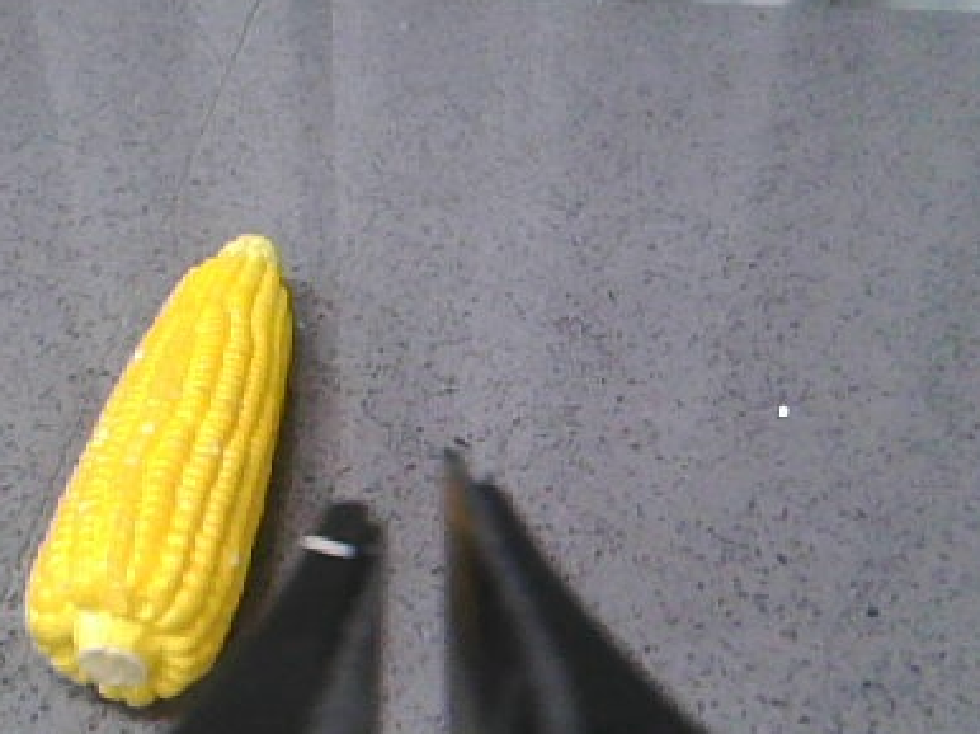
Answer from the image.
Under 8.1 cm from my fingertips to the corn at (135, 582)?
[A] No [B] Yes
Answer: [A] No
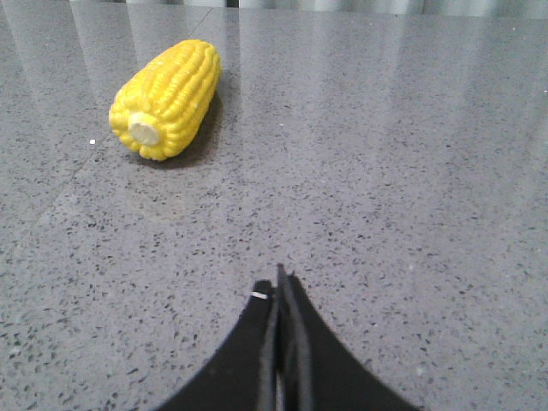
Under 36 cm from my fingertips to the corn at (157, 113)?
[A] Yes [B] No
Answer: [A] Yes
